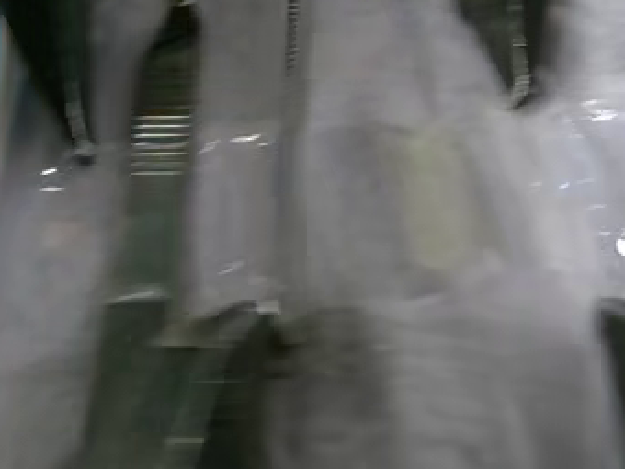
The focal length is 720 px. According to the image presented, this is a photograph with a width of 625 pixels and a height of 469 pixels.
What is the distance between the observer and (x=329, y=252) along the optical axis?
4.52 inches

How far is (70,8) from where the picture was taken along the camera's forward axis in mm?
124

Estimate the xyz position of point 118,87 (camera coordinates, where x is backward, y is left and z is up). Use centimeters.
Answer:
(-13.5, 3.5, 2.6)

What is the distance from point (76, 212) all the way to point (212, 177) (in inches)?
0.89

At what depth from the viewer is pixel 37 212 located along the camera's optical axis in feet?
0.39

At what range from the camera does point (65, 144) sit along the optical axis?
0.13m

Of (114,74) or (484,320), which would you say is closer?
(484,320)

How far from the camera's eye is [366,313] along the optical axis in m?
0.11

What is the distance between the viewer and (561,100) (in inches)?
5.00

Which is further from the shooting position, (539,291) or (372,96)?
(372,96)

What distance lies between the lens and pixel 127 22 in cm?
14.3

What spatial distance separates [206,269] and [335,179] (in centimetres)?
2.6

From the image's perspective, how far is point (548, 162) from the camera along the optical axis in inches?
4.77

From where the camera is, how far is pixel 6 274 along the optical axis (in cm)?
11.4

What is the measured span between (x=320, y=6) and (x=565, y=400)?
0.292ft

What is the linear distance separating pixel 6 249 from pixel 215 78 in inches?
1.88

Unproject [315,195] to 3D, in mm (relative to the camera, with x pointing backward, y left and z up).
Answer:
(-121, -1, 6)

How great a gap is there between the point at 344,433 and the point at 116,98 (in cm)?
7.4

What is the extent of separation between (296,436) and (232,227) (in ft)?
0.12

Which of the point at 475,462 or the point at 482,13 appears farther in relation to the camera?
the point at 482,13

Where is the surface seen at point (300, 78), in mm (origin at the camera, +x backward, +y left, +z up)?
(-135, 2, 29)
